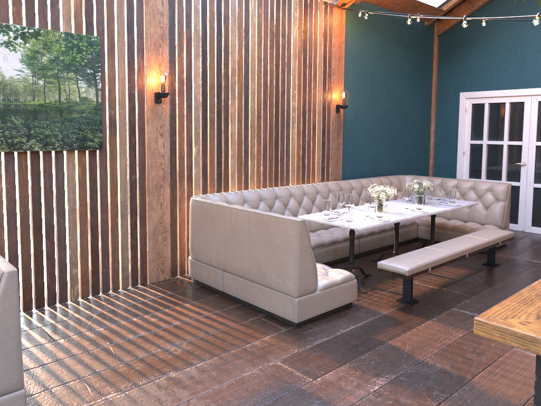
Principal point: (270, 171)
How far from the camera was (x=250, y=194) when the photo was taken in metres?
5.23

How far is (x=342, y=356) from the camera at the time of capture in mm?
3200

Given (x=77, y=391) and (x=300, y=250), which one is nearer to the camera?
(x=77, y=391)

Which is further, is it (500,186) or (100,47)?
(500,186)

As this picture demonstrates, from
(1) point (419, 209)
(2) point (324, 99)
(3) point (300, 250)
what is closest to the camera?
(3) point (300, 250)

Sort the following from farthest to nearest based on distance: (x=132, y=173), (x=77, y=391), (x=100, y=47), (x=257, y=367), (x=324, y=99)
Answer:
(x=324, y=99) > (x=132, y=173) > (x=100, y=47) > (x=257, y=367) > (x=77, y=391)

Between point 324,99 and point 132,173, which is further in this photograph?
point 324,99

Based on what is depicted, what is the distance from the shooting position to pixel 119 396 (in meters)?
2.69

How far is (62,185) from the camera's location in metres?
4.05

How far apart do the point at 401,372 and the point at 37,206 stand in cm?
311

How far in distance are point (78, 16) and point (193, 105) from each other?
138cm

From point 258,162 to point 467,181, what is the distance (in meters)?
3.16

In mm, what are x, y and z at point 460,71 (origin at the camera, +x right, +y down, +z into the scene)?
(3213, -1683, 7886)

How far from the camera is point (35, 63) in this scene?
3781mm

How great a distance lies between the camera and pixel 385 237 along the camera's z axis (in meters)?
6.03

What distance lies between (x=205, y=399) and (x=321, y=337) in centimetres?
112

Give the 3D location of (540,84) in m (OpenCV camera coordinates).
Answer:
(4.05, -1.30, 7.00)

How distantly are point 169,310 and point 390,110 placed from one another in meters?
4.89

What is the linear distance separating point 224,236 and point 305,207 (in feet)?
5.70

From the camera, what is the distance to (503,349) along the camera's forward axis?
3313 millimetres

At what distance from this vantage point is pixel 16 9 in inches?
146

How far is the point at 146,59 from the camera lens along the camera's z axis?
4.49 m

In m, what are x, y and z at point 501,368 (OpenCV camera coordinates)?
(1.51, 1.28, 3.05)
